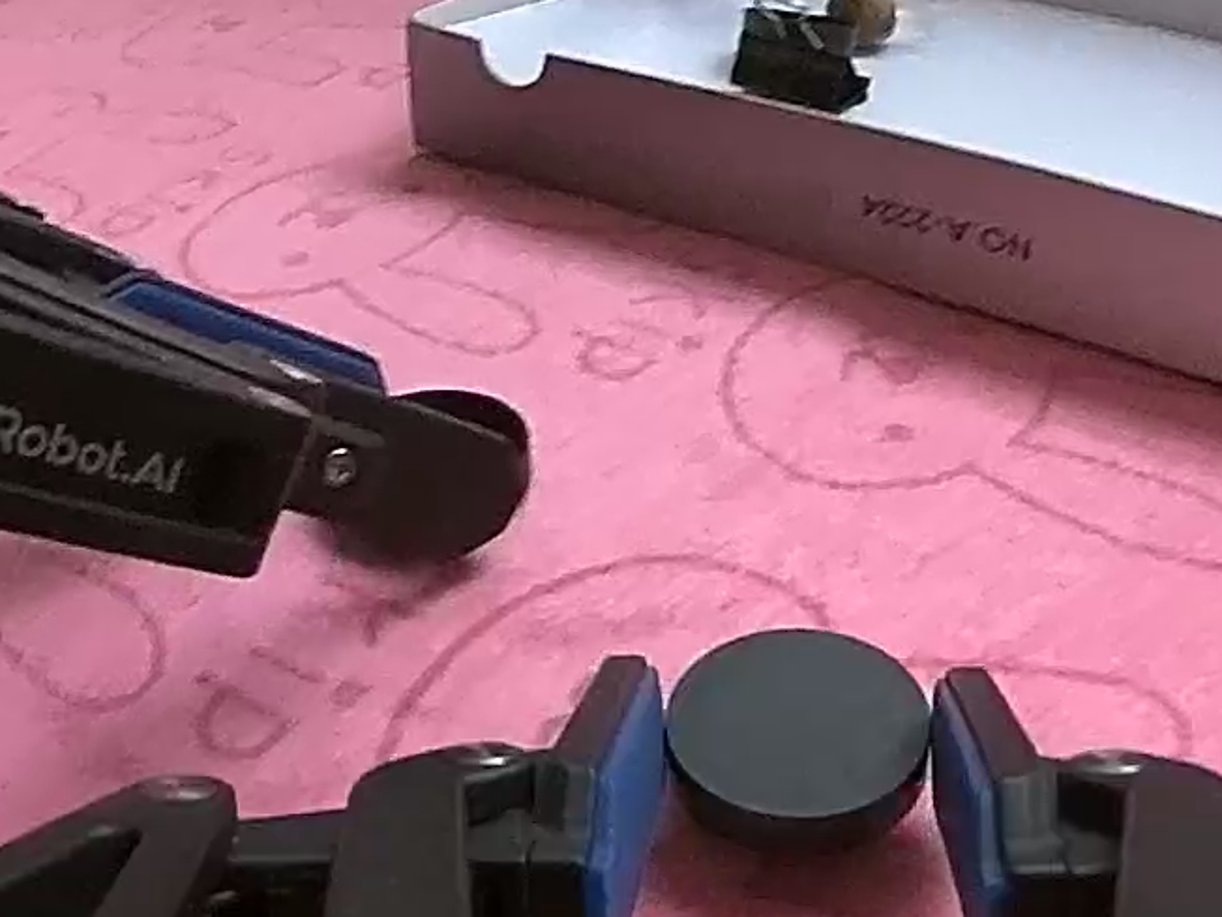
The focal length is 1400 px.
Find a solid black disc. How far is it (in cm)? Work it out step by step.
Location: (799, 730)
Endpoints: (798, 631), (798, 854)
Apparent size = 854 - 631 = 223 px
Actual size ~ 2.6 cm
Distance = focal length * actual size / apparent size = 1400 * 2.6 / 223 = 16.3 cm
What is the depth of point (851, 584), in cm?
21.6
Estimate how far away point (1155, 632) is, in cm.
20.7
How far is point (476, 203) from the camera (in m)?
0.33
